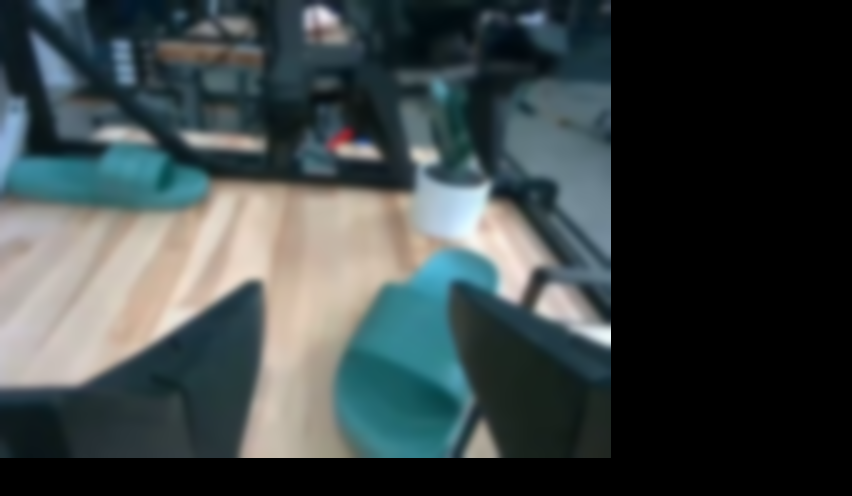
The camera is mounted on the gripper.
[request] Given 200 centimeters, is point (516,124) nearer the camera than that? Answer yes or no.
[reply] no
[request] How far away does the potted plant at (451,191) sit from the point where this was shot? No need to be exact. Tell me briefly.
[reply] Maybe 50 centimeters.
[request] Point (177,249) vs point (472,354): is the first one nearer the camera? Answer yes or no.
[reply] no
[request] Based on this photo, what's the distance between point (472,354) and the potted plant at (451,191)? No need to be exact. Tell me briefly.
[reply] ~44 centimeters
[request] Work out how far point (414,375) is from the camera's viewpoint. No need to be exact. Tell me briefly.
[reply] Around 30 centimeters.
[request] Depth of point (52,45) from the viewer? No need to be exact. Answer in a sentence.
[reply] I'd estimate 56 centimeters.
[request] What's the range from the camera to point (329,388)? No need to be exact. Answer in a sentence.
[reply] I'd estimate 34 centimeters.
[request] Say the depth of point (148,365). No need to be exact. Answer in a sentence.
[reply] Point (148,365) sits about 6 centimeters away.
